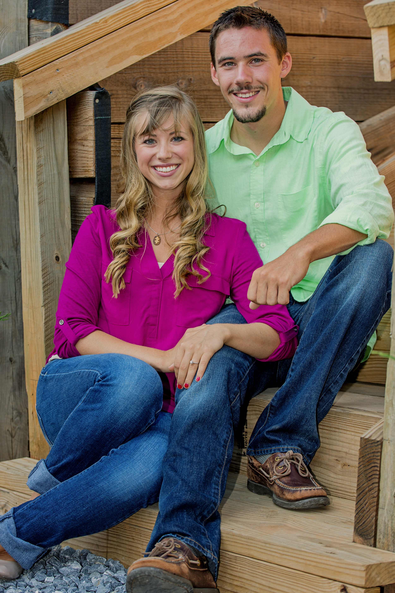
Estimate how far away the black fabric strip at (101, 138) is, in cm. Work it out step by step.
Edge pixels: (99, 86), (104, 205)
Physical span ~ 27.9 cm
Span in the image = sqrt((104 - 99)**2 + (205 - 86)**2) = 119 px
Focal length ~ 1480 px
Distance = focal length * physical span / span in the image = 1480 * 27.9 / 119 = 347.0 cm
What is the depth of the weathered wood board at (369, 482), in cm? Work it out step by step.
Edge pixels: (372, 426), (364, 544)
Physical span ~ 24.0 cm
Span in the image = sqrt((372 - 364)**2 + (544 - 426)**2) = 118 px
Distance = focal length * physical span / span in the image = 1480 * 24.0 / 118 = 301.0 cm
